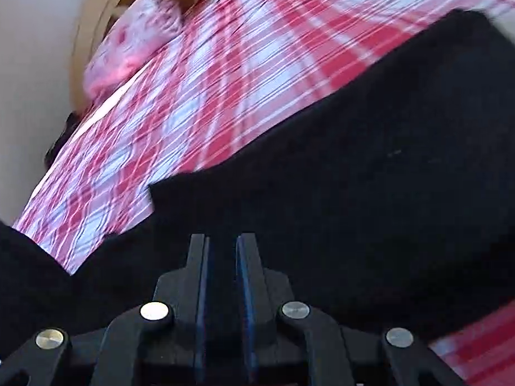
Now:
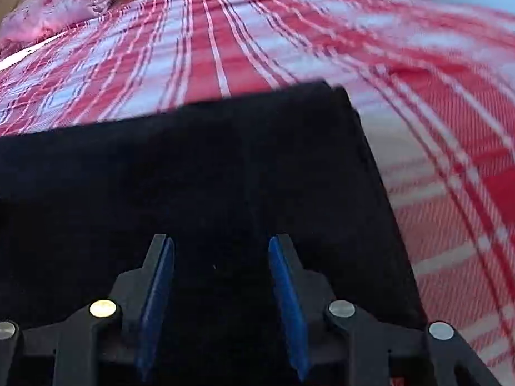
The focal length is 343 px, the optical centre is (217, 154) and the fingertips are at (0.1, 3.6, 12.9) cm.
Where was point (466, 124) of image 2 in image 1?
out of view
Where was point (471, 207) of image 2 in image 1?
out of view
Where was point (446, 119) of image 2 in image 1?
out of view
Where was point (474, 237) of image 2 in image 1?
out of view
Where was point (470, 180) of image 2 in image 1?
out of view
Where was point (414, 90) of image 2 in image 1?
out of view
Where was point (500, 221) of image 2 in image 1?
out of view
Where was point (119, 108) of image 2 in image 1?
[252, 99]
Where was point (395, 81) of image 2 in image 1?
out of view
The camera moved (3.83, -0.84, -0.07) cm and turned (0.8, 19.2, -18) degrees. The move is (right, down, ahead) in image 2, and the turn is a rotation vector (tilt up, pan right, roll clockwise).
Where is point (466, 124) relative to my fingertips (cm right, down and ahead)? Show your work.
Match in image 1: out of view, so can't triangulate
Depth by eye ≈ 17.7 cm
Right of the camera ≈ 16.0 cm
Down from the camera ≈ -1.9 cm
Offset = (right, down, depth) − fingertips = (16.0, -1.9, 17.7) − (0.1, 3.6, 12.9) = (15.9, -5.5, 4.8) cm
Would closing now pinch that exact spot? no
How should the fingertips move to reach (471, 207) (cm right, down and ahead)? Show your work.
Match in image 1: out of view, so can't triangulate
Depth by eye ≈ 14.0 cm
Right of the camera ≈ 13.1 cm
Down from the camera ≈ 2.8 cm
Offset = (right, down, depth) − fingertips = (13.1, 2.8, 14.0) − (0.1, 3.6, 12.9) = (13.0, -0.8, 1.1) cm
Would closing now pinch that exact spot? no
